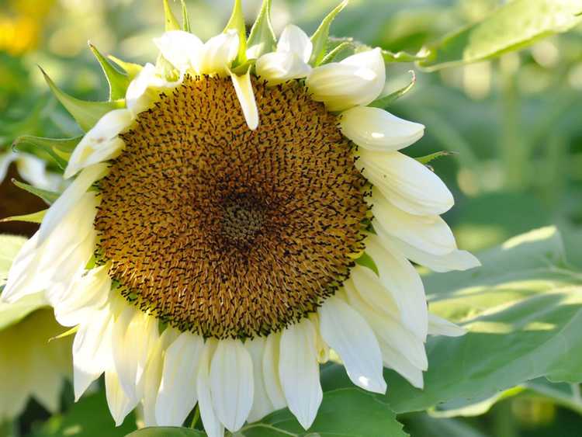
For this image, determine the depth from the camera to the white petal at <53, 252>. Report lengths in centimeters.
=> 65.6
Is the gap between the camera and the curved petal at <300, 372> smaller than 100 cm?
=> Yes
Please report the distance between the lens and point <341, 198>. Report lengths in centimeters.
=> 68.9
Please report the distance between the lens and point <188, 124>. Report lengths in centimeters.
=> 66.8
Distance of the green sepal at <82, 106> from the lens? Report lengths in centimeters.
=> 64.1
